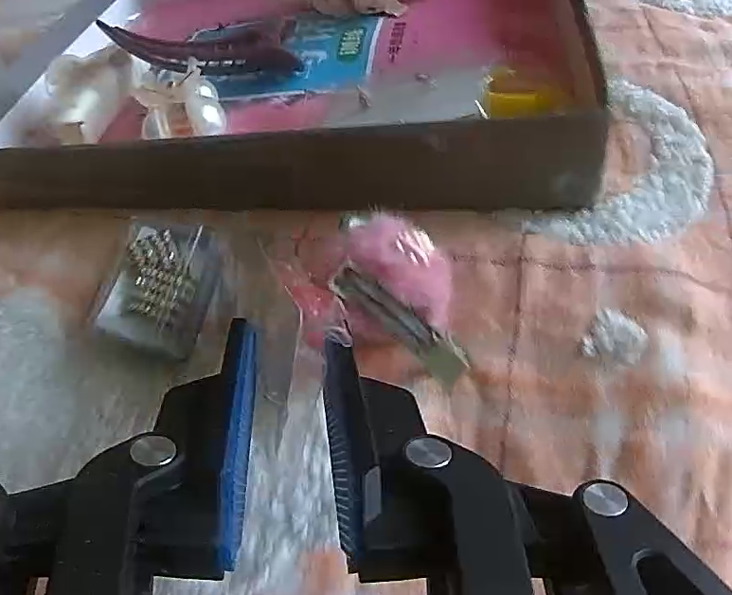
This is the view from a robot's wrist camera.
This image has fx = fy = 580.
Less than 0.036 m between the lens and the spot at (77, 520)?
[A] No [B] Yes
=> A
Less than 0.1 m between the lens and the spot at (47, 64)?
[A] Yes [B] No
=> B
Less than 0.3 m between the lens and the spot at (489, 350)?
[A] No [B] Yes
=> B
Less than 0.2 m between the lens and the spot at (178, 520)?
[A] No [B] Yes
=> B
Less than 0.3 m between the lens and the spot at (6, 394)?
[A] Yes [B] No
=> A
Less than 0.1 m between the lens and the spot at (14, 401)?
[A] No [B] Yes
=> A
